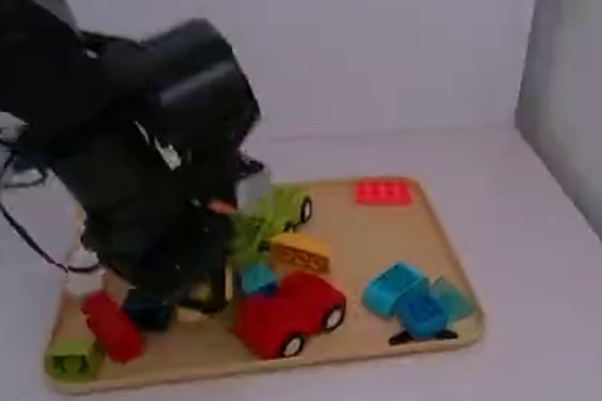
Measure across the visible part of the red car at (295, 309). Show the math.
Real span: about 9.2 cm
Edge pixels: (245, 343), (331, 285)
Span in pixels = sqrt((331 - 245)^2 + (343 - 285)^2) = 104 px
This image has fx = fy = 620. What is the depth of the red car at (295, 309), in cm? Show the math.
Distance = focal length * real span / span in pixels = 620 * 9.2 / 104 = 54.8 cm
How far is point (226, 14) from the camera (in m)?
0.743
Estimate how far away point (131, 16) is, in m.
0.727
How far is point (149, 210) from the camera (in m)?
0.396
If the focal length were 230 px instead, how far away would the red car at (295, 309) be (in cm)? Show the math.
Distance = focal length * real span / span in pixels = 230 * 9.2 / 104 = 20.3 cm
